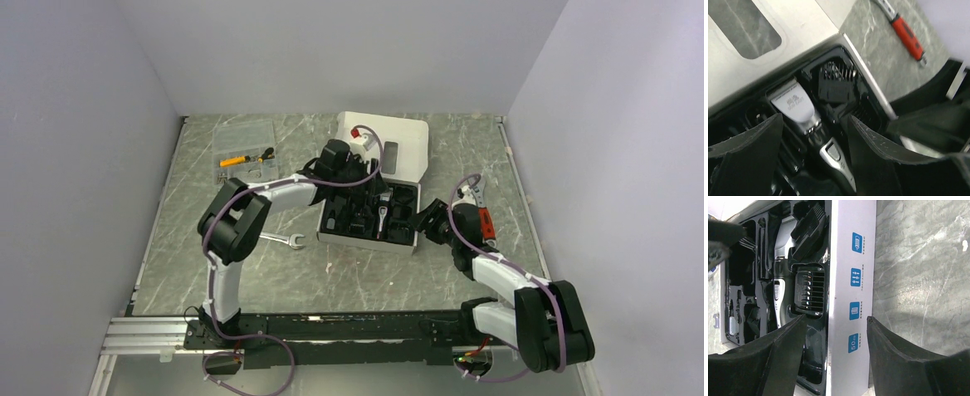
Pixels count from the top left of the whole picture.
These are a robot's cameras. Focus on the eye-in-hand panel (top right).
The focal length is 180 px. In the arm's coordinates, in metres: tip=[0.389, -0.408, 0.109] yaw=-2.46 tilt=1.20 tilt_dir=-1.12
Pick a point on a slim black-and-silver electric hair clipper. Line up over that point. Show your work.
Slim black-and-silver electric hair clipper: pixel (796, 106)
Spot straight below the gripper: (794, 123)
Offset right in the picture ≈ 0.002 m
Offset up in the picture ≈ 0.019 m
Picture right, in the arm's axes = (cos(yaw), sin(yaw)) = (cos(-2.46), sin(-2.46)) = (-0.777, -0.630)
Picture up, in the arm's axes = (-sin(yaw), cos(yaw)) = (0.630, -0.777)
Move = offset right × picture right + offset up × picture up = 0.002 × (-0.777, -0.630) + 0.019 × (0.630, -0.777) = (0.010, -0.016) m
Target = tip + move = (0.389, -0.408) + (0.010, -0.016) = (0.399, -0.424) m
Distance to move = √(0.010² + (-0.016)²) = 0.019 m
Lined up before moving (within 0.02 m)? 0.019 < 0.02, so yes
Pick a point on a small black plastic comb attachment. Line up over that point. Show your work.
Small black plastic comb attachment: pixel (835, 85)
Spot straight below the gripper: (794, 123)
Offset right in the picture ≈ 0.047 m
Offset up in the picture ≈ 0.048 m
Picture right, in the arm's axes = (cos(yaw), sin(yaw)) = (cos(-2.46), sin(-2.46)) = (-0.777, -0.630)
Picture up, in the arm's axes = (-sin(yaw), cos(yaw)) = (0.630, -0.777)
Move = offset right × picture right + offset up × picture up = 0.047 × (-0.777, -0.630) + 0.048 × (0.630, -0.777) = (-0.006, -0.067) m
Target = tip + move = (0.389, -0.408) + (-0.006, -0.067) = (0.383, -0.475) m
Distance to move = √((-0.006)² + (-0.067)²) = 0.067 m
Lined up before moving (within 0.02 m)? 0.067 ≥ 0.02, so no
